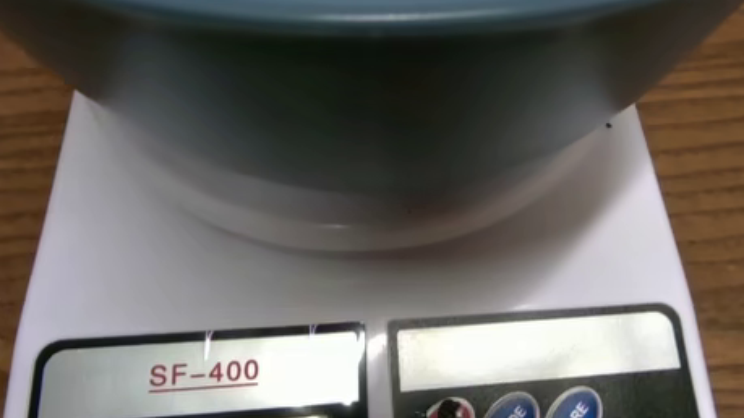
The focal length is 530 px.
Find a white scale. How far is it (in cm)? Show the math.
Location: (226, 360)
Edges: (21, 321), (694, 321)
Apparent size = 694 − 21 = 673 px
True size ≈ 15.0 cm
Distance from the camera = focal length × true size / apparent size = 530 × 15.0 / 673 = 11.8 cm
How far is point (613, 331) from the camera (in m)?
0.121
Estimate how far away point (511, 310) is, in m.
0.121
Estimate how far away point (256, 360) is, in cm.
11.2
